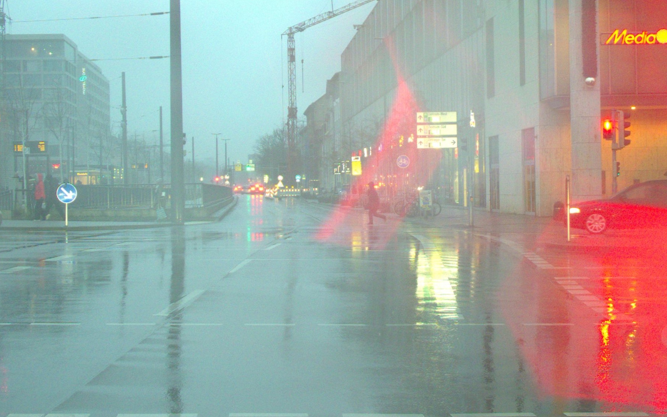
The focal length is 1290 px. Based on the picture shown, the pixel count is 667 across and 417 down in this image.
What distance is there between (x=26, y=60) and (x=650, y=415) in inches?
1299

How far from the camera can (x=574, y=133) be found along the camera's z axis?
2004 inches

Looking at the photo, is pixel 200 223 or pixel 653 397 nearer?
pixel 653 397

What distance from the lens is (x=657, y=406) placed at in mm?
8650

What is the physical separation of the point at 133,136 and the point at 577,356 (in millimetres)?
17314

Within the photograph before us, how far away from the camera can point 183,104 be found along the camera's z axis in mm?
45674

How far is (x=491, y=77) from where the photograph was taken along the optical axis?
56410 mm

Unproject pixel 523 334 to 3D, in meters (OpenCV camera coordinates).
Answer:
(8.30, 5.46, 56.34)

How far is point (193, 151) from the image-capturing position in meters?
45.6

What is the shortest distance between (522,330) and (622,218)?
2178cm

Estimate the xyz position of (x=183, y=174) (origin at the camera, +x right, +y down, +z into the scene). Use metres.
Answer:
(-5.31, -1.21, 45.74)

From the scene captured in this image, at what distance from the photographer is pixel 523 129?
184 feet

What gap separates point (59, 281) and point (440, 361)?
22155mm

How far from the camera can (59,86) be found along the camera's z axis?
39067mm

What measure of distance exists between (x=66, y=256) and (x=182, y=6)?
10941mm

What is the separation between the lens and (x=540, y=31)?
52623 millimetres

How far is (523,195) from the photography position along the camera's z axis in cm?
5650

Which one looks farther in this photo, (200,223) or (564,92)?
(564,92)

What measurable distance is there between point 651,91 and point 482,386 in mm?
15351

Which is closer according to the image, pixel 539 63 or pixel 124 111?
pixel 124 111

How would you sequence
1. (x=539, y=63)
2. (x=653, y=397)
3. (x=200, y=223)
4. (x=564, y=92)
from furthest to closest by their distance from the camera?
(x=564, y=92)
(x=539, y=63)
(x=200, y=223)
(x=653, y=397)

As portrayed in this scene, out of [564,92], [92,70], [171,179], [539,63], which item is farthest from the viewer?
[564,92]

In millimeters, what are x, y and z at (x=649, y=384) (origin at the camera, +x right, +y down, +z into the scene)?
(2368, 1309, 9705)
